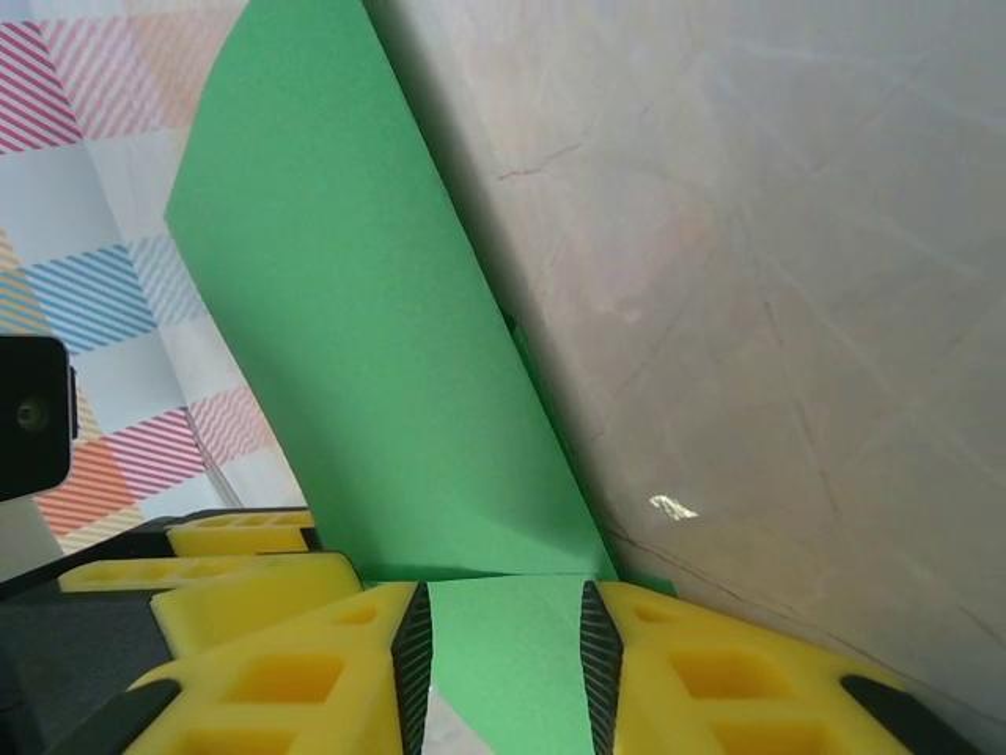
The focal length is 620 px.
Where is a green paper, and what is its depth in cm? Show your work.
Pixel: (319, 235)
Endpoints: (229, 36), (472, 574)
Size in pixels = √((472 − 229)² + (574 − 36)²) = 590 px
Real size ≈ 11.2 cm
Depth = focal length × real size ÷ size in pixels = 620 × 11.2 ÷ 590 = 11.8 cm
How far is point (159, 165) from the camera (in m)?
0.266
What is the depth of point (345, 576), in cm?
13.9
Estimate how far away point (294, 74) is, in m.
0.105
